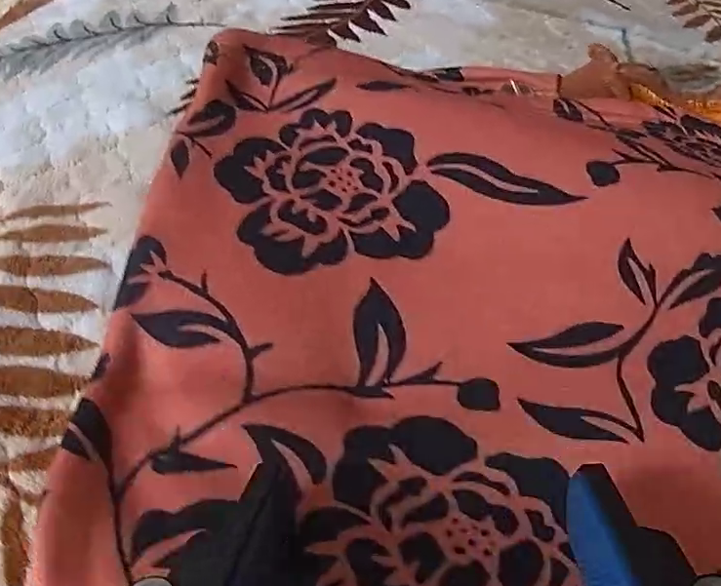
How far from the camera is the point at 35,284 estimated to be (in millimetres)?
199

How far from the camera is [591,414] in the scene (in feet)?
0.474

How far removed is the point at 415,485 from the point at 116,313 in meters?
0.097

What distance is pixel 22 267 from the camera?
0.203 metres

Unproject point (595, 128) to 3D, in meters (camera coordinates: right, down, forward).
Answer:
(0.093, -0.067, 0.222)

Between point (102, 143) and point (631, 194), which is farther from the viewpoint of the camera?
point (102, 143)

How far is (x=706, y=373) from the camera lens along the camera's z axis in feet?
0.482

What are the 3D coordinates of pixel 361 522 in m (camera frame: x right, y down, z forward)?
(0.000, 0.051, 0.128)

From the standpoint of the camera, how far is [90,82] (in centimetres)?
29.4

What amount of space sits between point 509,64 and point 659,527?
0.867 ft

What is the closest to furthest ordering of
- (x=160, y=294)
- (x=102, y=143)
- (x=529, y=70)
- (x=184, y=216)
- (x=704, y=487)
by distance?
(x=704, y=487), (x=160, y=294), (x=184, y=216), (x=102, y=143), (x=529, y=70)

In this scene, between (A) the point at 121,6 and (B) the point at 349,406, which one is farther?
(A) the point at 121,6

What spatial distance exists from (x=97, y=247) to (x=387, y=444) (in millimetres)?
140

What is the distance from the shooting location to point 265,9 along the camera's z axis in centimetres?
34.7

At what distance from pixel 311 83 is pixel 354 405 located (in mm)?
141

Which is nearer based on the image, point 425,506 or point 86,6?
point 425,506

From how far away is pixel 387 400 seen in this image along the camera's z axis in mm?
150

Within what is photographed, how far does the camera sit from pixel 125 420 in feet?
0.463

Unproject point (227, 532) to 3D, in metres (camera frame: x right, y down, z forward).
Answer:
(-0.023, 0.039, 0.093)

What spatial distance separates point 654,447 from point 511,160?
0.110 m

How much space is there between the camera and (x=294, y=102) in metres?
0.226

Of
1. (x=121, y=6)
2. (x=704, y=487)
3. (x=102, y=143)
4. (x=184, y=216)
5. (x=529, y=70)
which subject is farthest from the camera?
(x=121, y=6)

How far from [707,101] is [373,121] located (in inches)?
7.88
